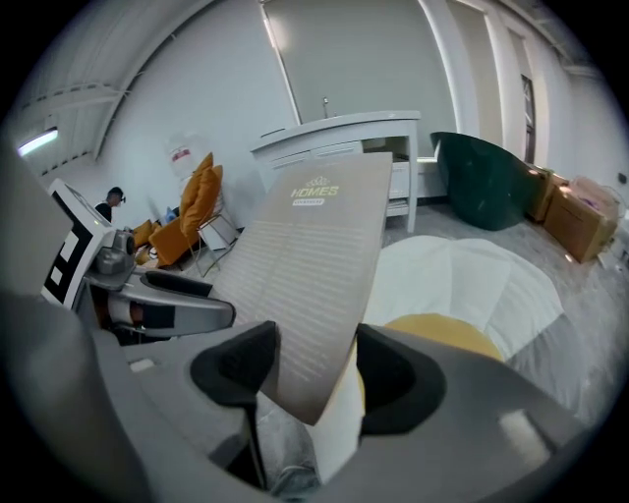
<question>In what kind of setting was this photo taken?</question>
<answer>It was taken in an indoor room with white walls and a grey floor.</answer>
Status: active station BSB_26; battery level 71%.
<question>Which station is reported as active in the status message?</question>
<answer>BSB_26</answer>
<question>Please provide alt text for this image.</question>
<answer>A fisheye view of a gripper holding a grey-brown printed item in a room with furniture and cardboard boxes.</answer>
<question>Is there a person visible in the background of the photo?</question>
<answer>Yes, at the left.</answer>
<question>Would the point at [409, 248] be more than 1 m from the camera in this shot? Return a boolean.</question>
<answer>False</answer>
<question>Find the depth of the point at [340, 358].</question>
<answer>Approximately 0.078 m.</answer>
